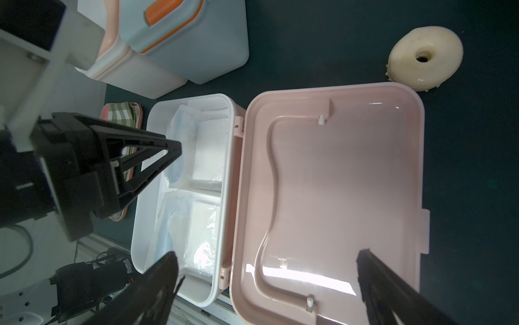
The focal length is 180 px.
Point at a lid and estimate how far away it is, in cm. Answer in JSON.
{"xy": [330, 194], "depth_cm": 18.0}
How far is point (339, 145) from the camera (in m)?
0.18
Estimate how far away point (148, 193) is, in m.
0.27
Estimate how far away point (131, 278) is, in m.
0.44
